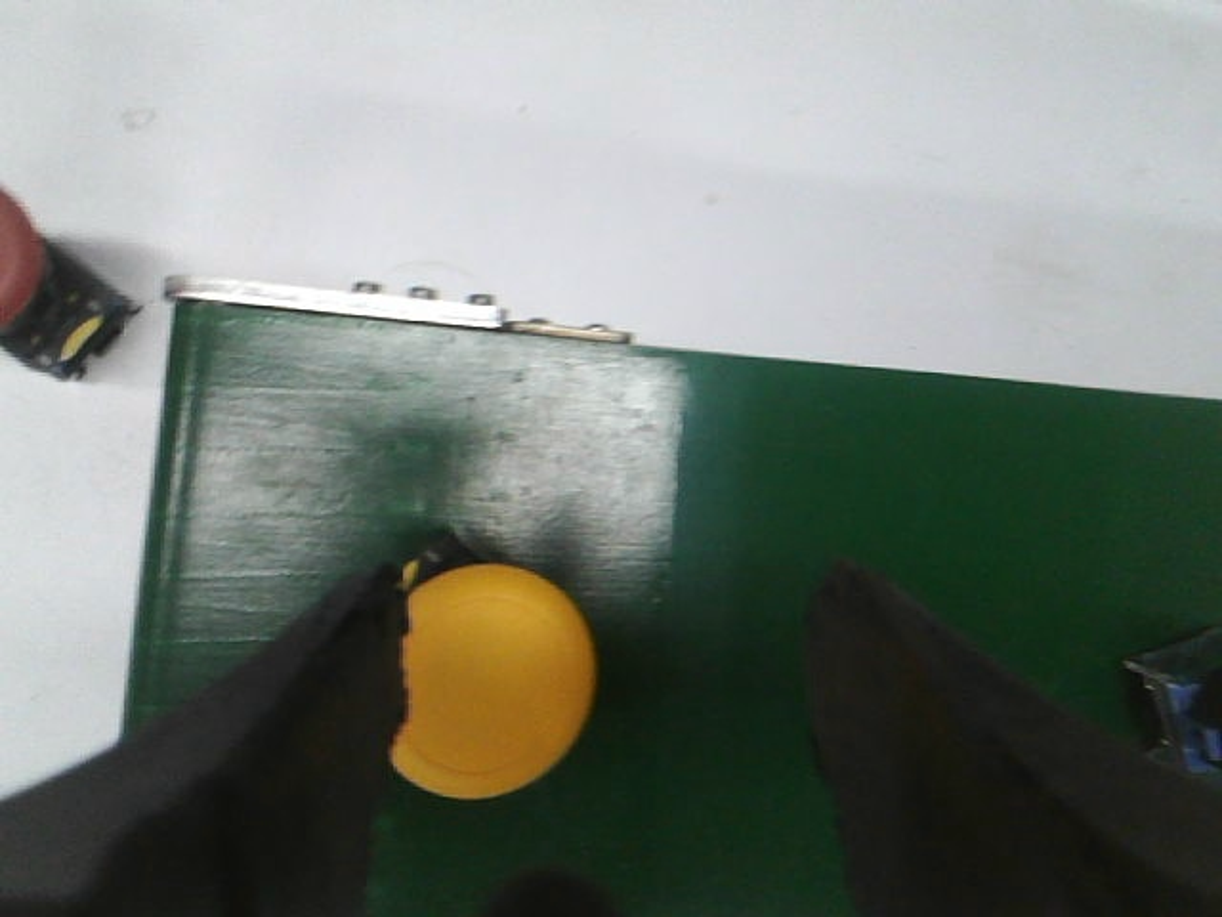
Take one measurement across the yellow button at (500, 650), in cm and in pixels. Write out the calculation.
Real size ≈ 4.4 cm
Edges: (485, 797), (509, 567)
Apparent size = √((509 - 485)² + (797 - 567)²) = 231 px
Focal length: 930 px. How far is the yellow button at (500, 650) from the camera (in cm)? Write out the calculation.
Depth = focal length · real size / apparent size = 930 · 4.4 / 231 = 17.7 cm
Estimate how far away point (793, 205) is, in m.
0.32
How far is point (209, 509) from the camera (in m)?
0.21
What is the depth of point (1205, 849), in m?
0.06
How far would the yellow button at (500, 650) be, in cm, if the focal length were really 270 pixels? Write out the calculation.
Depth = focal length · real size / apparent size = 270 · 4.4 / 231 = 5.1 cm
